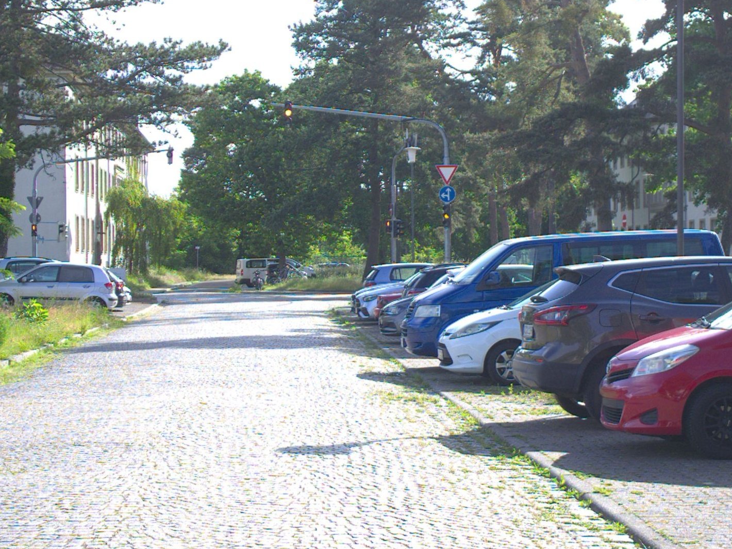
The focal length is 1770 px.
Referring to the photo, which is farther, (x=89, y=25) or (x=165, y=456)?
(x=89, y=25)

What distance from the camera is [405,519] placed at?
415 inches

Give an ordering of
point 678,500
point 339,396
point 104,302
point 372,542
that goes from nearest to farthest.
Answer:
point 372,542, point 678,500, point 339,396, point 104,302

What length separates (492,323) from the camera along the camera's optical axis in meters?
22.8

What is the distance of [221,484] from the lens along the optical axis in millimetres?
12259

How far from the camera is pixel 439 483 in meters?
12.4

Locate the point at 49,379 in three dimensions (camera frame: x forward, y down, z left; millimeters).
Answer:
(24290, 1430, 4363)

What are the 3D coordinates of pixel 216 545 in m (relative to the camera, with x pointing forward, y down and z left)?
(9.50, 1.45, 0.81)

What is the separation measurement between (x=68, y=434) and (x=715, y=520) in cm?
687

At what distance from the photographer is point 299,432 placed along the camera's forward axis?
1576cm

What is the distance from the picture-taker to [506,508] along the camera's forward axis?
37.7 ft

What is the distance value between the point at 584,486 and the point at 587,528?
5.69 feet

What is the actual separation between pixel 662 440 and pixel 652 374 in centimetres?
62

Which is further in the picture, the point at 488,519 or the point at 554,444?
the point at 554,444

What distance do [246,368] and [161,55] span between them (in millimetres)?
44821

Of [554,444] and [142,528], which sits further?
[554,444]

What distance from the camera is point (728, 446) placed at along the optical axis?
13646 mm

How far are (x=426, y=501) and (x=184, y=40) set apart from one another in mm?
59069

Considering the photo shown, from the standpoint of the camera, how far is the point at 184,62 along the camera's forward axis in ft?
226

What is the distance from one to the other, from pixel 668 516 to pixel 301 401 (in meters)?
9.06

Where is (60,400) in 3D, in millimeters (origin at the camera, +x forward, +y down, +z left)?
(20010, 1426, 3468)

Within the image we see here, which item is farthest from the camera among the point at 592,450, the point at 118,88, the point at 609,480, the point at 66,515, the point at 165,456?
the point at 118,88

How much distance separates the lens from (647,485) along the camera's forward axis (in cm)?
1269
